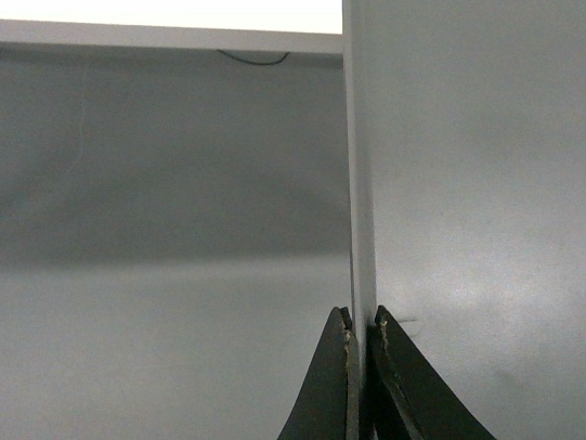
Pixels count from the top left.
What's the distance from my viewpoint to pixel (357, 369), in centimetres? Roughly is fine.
Pixel (357, 369) sits about 8 centimetres away.
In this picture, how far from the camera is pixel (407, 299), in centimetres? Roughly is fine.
Approximately 11 centimetres.
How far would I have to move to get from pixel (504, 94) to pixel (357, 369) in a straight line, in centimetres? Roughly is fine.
Around 9 centimetres, point to point.
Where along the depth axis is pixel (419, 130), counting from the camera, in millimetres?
Close to 123 millimetres.
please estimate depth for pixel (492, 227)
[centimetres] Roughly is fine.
About 11 centimetres.
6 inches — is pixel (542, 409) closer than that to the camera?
Yes.
